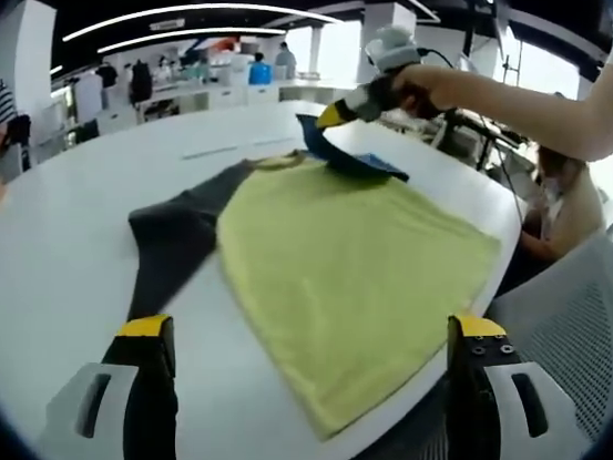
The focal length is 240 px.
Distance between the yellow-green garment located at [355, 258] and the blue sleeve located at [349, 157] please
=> about 21.2 centimetres
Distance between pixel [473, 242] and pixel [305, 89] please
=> about 286.0 centimetres
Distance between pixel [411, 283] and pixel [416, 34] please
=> about 528.5 centimetres
